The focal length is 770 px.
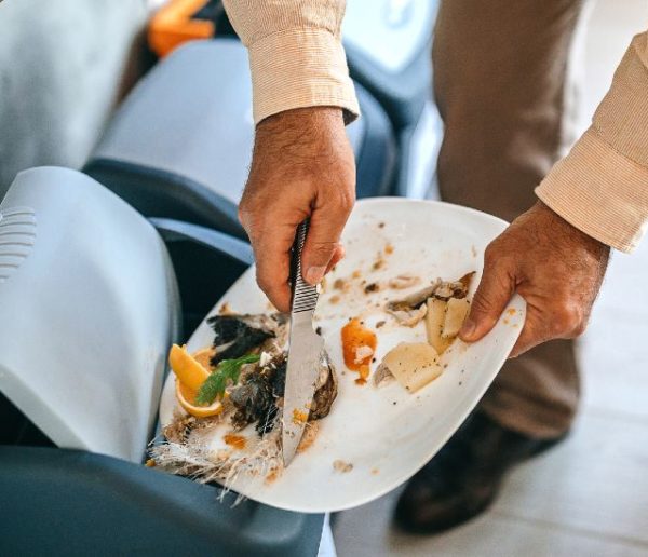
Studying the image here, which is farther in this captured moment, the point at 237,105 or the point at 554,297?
the point at 237,105

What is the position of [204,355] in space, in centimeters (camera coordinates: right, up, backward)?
(-12, -8, -78)

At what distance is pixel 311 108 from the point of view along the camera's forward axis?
678 mm

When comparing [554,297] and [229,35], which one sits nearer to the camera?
[554,297]

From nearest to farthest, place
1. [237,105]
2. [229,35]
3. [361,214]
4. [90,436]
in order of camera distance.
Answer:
1. [90,436]
2. [361,214]
3. [237,105]
4. [229,35]

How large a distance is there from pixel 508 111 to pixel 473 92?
0.17ft

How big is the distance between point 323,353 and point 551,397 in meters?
0.52

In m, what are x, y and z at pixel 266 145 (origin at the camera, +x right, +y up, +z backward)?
(-0.05, 0.12, -0.68)

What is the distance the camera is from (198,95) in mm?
1050

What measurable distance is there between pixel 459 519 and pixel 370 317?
1.28 feet

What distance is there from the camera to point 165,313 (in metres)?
0.83

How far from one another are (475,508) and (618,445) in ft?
0.81

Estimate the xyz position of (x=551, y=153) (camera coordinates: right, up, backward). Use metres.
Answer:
(0.30, 0.16, -1.01)

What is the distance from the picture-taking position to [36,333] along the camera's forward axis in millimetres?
622

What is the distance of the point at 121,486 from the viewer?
2.03 feet

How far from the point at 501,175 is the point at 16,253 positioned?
627mm

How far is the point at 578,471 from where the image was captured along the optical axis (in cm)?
108

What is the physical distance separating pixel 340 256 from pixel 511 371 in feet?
1.60

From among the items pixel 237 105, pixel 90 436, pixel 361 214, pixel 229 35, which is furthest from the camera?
pixel 229 35

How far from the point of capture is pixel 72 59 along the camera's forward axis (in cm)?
102

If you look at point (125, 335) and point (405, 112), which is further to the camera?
point (405, 112)

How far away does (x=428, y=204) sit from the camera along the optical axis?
32.7 inches

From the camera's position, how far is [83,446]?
2.07 feet
